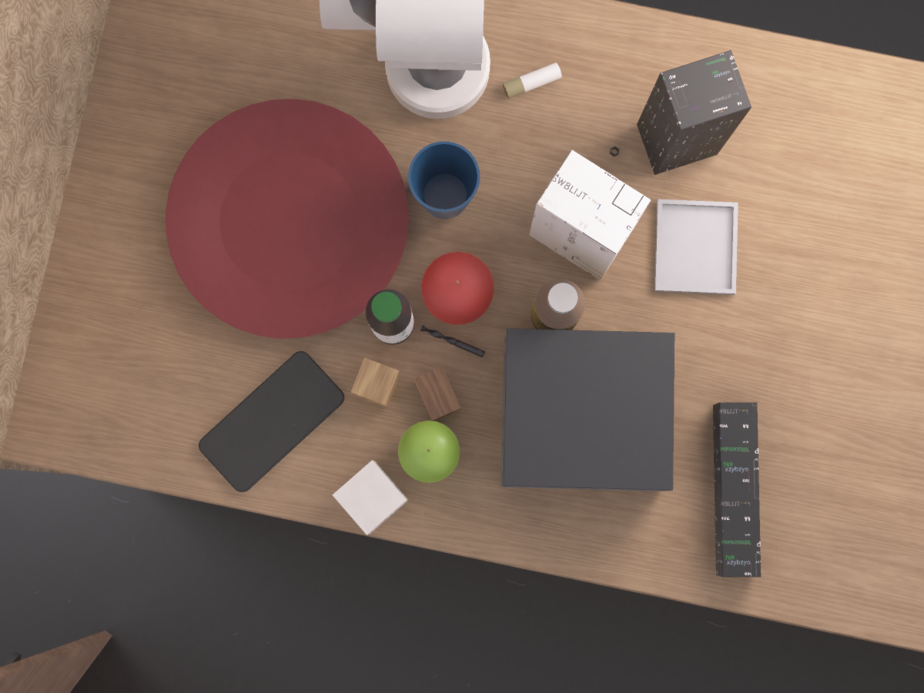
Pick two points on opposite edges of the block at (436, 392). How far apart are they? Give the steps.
Real size ≈ 5.1 cm
Endpoints: (427, 372), (446, 415)
Size in the image = √((446 − 427)² + (415 − 372)²) = 47 px
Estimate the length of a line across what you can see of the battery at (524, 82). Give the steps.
Real size ≈ 6.7 cm
Endpoints: (504, 91), (559, 69)
Size in the image = √((559 − 504)² + (91 − 69)²) = 59 px
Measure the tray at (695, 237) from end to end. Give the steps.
Real size ≈ 10.3 cm
Endpoints: (694, 292), (697, 201)
Size in the image = √((697 − 694)² + (292 − 201)²) = 91 px
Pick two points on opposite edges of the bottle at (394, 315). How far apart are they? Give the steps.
Real size ≈ 4.5 cm
Endpoints: (369, 324), (411, 310)
Size in the image = √((411 − 369)² + (324 − 310)²) = 44 px
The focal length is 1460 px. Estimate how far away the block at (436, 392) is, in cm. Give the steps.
Distance from the camera = focal length × real size / size in the image = 1460 × 5.1 / 47 = 158.4 cm
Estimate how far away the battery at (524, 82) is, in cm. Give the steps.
Distance from the camera = focal length × real size / size in the image = 1460 × 6.7 / 59 = 165.8 cm
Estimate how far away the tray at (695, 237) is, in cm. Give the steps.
Distance from the camera = focal length × real size / size in the image = 1460 × 10.3 / 91 = 165.3 cm
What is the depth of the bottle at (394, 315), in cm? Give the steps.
Distance from the camera = focal length × real size / size in the image = 1460 × 4.5 / 44 = 149.3 cm
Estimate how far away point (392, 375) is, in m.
1.57
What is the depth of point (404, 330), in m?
1.54
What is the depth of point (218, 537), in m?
2.34
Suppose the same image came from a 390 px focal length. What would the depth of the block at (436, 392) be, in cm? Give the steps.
Distance from the camera = focal length × real size / size in the image = 390 × 5.1 / 47 = 42.3 cm
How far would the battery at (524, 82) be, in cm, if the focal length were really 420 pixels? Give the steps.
Distance from the camera = focal length × real size / size in the image = 420 × 6.7 / 59 = 47.7 cm
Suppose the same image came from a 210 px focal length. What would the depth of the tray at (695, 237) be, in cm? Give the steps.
Distance from the camera = focal length × real size / size in the image = 210 × 10.3 / 91 = 23.8 cm
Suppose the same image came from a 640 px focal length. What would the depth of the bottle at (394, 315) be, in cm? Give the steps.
Distance from the camera = focal length × real size / size in the image = 640 × 4.5 / 44 = 65.5 cm
